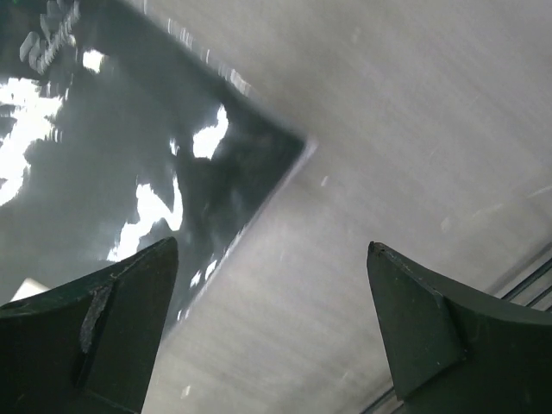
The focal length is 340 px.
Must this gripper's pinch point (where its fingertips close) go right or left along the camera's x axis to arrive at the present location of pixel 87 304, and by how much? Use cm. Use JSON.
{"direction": "left", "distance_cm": 4.2}

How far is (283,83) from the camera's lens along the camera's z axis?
0.683 feet

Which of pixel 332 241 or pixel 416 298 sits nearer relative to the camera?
pixel 416 298

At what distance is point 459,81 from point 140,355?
234 mm

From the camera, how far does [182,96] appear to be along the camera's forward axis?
0.671ft

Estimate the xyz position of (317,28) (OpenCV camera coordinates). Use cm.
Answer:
(2.4, -10.7, 20.2)

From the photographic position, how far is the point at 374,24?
204mm

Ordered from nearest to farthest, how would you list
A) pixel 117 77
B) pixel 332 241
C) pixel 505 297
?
pixel 117 77 < pixel 332 241 < pixel 505 297

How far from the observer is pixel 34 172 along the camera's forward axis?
210 millimetres

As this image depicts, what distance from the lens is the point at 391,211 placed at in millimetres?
237

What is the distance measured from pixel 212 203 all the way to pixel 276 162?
0.050 meters

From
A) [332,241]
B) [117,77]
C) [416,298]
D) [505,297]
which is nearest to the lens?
[416,298]

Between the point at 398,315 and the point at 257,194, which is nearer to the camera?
the point at 398,315

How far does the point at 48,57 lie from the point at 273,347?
0.242 meters

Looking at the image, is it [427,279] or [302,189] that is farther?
[302,189]

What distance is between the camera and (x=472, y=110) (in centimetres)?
22.2

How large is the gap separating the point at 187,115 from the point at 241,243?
91mm

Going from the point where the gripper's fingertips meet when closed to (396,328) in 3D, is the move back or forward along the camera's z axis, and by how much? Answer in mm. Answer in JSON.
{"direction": "back", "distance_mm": 38}

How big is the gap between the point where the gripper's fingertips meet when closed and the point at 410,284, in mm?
65

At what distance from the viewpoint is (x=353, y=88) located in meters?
0.212

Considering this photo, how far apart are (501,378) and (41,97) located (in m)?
0.247

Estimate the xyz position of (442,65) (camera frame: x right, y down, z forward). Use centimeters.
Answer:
(10.5, -9.0, 21.3)

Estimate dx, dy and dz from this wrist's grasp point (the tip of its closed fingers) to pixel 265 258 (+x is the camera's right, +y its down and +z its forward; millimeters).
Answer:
(-6, 18, 89)

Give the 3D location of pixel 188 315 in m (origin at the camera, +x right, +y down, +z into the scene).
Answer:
(-0.065, 0.079, 0.245)

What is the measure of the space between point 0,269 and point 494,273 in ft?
1.163

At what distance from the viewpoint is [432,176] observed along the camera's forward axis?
0.232 metres

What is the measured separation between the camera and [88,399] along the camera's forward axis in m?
0.081
